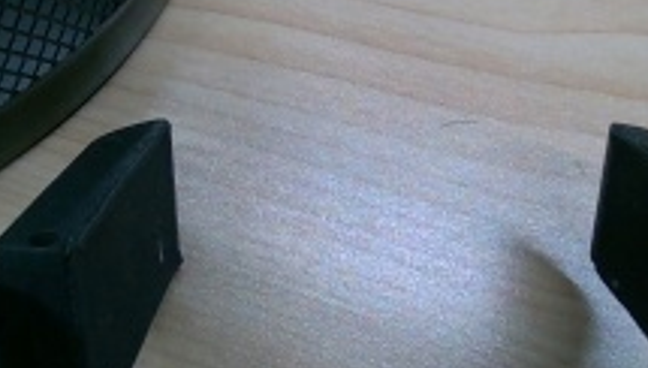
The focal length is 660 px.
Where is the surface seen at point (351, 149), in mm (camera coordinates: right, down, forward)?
(5, -6, 118)

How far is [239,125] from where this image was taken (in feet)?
0.387

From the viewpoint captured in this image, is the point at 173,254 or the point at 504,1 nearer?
the point at 173,254

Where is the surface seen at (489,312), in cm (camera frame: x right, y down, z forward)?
(2.7, 2.0, 10.7)

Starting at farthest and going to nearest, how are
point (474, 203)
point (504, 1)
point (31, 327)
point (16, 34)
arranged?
point (504, 1) > point (474, 203) > point (16, 34) > point (31, 327)

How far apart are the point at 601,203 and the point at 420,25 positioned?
0.055 metres

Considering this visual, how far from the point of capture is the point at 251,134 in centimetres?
11.7

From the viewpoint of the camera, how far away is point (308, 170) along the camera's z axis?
115 mm

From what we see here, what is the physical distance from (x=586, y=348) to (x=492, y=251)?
0.067ft

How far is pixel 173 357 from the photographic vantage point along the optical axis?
10.0cm

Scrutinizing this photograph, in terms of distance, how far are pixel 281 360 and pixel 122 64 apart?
6.1 cm

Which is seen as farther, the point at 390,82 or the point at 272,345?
the point at 390,82

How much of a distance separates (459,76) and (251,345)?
64 mm

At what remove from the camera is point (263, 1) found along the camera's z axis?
0.429 ft

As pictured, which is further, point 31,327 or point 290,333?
point 290,333

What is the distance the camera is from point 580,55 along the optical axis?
0.132 meters

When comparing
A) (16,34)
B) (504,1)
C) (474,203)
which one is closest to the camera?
(16,34)

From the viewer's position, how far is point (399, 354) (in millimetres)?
103

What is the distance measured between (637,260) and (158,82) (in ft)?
0.277

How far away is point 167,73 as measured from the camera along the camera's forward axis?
0.122 metres

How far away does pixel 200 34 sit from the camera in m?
0.126

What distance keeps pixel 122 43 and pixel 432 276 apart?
68mm

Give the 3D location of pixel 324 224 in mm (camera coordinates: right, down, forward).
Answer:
(0, 7, 111)
